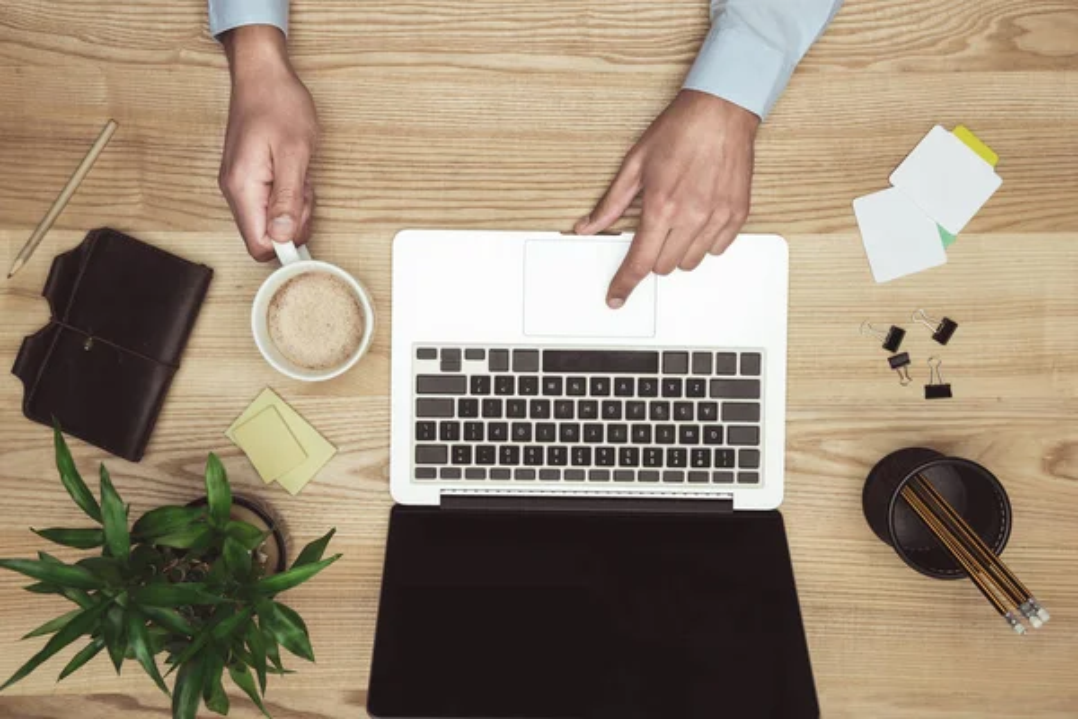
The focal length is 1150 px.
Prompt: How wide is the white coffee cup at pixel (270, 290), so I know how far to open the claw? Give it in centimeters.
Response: 9.5 cm

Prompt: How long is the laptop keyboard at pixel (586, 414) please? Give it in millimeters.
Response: 278 mm

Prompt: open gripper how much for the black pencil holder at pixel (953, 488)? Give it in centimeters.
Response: 9.8 cm

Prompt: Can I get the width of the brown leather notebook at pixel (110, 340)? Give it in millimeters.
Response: 109 mm

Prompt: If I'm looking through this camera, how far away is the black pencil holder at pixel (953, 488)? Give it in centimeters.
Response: 94.3 cm

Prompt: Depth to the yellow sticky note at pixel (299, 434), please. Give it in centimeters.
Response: 95.7 cm

